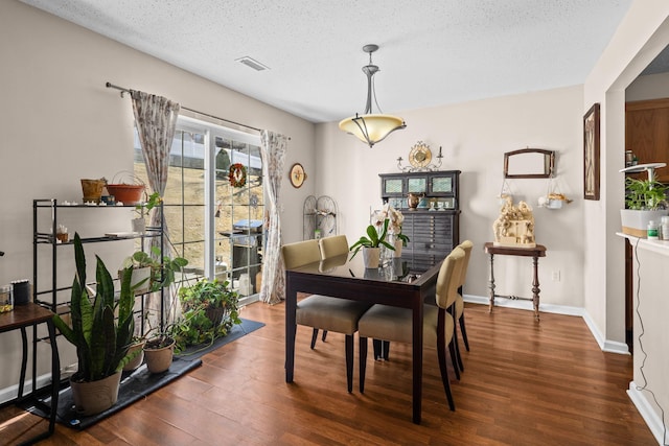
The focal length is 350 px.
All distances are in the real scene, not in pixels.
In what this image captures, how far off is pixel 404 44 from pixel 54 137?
2.68m

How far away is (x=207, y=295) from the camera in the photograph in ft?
10.6

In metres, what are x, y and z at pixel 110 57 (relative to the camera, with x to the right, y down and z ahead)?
(-1.77, -1.30, 2.79)

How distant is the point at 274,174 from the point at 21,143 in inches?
102

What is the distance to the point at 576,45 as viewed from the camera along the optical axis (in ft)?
9.64

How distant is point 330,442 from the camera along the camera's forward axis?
1841 mm

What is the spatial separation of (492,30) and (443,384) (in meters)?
2.57

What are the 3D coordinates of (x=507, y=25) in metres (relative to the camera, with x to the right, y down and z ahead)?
(1.28, -1.46, 2.61)

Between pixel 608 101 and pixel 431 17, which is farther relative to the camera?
pixel 608 101

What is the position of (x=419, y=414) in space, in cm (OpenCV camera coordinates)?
(48, 108, 200)

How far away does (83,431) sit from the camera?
1.93 metres

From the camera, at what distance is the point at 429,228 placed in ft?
14.3

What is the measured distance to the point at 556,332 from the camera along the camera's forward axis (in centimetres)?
340

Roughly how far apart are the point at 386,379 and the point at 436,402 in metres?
0.39

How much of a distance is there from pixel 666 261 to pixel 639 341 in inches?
25.8

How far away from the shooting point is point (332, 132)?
17.7 feet

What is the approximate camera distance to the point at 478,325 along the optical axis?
3.60 metres

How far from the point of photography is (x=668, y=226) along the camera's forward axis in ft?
5.96

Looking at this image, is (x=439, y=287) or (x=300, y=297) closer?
(x=439, y=287)

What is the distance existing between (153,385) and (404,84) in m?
3.54

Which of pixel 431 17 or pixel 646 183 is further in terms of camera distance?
pixel 431 17

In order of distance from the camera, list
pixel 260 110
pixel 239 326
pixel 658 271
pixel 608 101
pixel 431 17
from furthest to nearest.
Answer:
pixel 260 110 → pixel 239 326 → pixel 608 101 → pixel 431 17 → pixel 658 271

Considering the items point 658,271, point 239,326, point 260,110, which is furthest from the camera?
point 260,110
